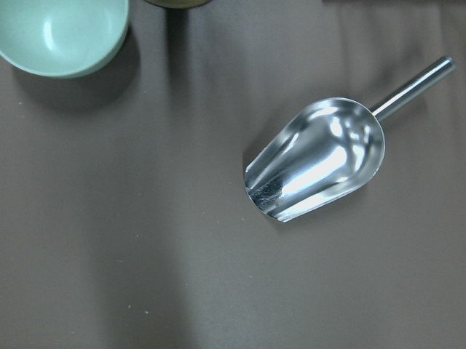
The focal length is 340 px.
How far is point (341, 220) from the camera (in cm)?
37.1
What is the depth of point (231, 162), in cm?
36.5
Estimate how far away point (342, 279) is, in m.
0.370
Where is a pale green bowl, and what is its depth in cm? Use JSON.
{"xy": [51, 38], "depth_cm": 34.9}
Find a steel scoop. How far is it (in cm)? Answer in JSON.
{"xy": [328, 153], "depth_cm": 34.3}
